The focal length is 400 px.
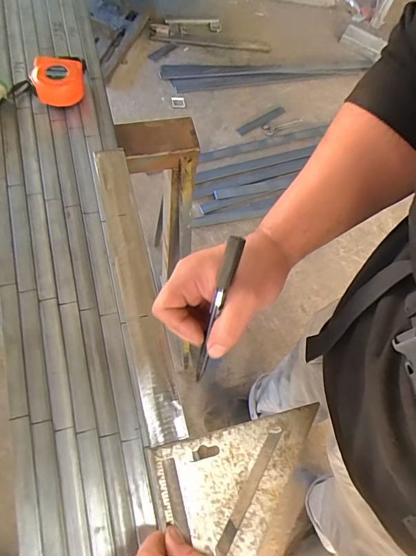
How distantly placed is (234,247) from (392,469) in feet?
0.65

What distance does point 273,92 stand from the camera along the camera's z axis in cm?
174.1

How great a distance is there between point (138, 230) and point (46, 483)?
0.903 ft

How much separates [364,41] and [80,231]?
1999 mm

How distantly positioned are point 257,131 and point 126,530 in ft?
5.07

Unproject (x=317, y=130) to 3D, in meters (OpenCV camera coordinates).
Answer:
(0.461, -0.620, 1.679)

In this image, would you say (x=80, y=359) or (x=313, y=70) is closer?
(x=80, y=359)

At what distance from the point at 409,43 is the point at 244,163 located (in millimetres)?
1265

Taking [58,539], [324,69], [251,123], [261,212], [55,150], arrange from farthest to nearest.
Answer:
[324,69] > [251,123] > [261,212] > [55,150] > [58,539]

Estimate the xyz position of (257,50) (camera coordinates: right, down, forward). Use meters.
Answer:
(0.224, -1.019, 1.795)

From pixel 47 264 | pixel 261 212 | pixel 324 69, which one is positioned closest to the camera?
pixel 47 264

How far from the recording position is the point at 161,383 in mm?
410

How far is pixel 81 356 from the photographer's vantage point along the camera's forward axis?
1.375ft

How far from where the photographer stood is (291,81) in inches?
69.85

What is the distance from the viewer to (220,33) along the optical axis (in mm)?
1835

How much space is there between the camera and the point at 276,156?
62.75 inches

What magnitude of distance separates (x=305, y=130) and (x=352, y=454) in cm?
153.5

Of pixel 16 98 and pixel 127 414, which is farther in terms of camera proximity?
pixel 16 98

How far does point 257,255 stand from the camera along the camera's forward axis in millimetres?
352

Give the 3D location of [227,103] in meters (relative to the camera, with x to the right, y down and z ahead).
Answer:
(0.081, -0.724, 1.659)

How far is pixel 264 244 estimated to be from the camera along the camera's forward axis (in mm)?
361

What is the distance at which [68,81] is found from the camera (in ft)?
1.67

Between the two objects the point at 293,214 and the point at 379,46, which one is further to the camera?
the point at 379,46
